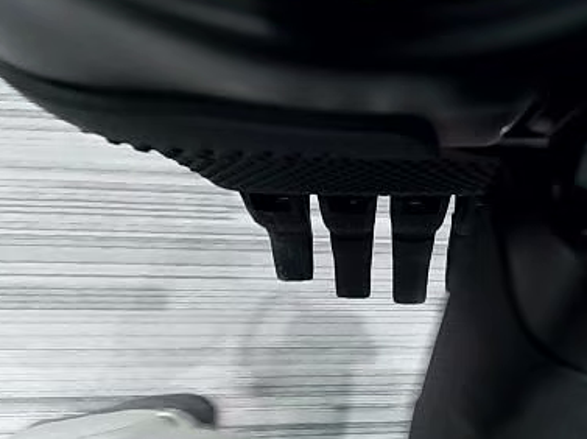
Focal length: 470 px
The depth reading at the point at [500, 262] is 2.2 inches.
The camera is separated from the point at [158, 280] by 23.5 inches.
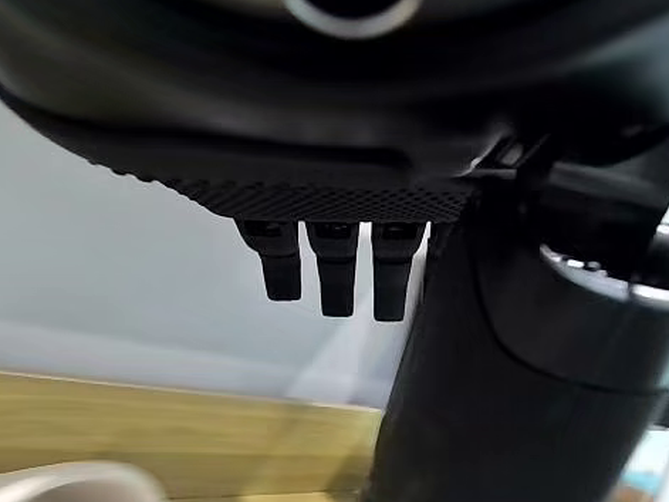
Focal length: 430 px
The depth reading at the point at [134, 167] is 2.9 inches.
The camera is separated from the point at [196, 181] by 3.0 inches.
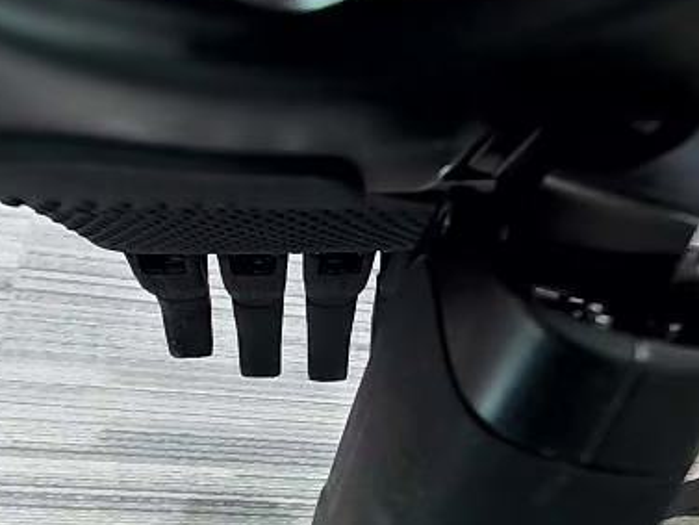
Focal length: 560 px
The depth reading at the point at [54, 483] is 18.7 inches.
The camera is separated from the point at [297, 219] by 3.0 inches.
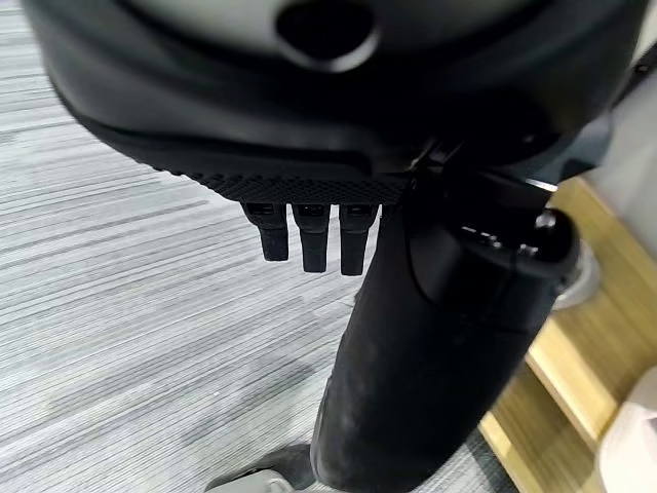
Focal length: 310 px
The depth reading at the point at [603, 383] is 16.5 inches.
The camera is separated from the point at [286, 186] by 3.1 inches.
